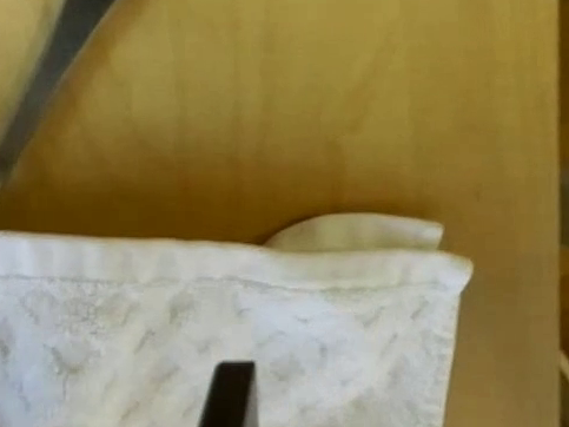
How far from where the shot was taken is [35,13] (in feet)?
0.874

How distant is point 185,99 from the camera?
0.921 ft

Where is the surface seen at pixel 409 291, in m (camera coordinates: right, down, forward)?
(0.046, 0.029, 0.314)

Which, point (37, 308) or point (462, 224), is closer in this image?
point (37, 308)

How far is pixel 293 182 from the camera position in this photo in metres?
0.298

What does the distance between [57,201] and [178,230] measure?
0.132 feet

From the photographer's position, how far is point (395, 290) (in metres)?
0.312

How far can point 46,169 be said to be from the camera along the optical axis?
27.9 cm

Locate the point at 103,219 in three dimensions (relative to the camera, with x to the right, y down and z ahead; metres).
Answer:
(-0.059, 0.003, 0.288)

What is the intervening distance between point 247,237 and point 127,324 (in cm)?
5.1

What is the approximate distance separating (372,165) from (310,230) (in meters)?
0.031

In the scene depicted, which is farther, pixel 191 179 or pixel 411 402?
pixel 411 402

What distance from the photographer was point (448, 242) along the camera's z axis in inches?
12.57

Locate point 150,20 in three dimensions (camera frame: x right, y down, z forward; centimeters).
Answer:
(-4.0, -5.8, 27.2)

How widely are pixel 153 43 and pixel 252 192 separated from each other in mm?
58

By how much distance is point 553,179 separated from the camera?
323 mm

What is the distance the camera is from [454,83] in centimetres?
30.2

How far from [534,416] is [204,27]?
0.679ft

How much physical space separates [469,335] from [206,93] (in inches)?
5.47

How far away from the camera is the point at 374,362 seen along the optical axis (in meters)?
0.319
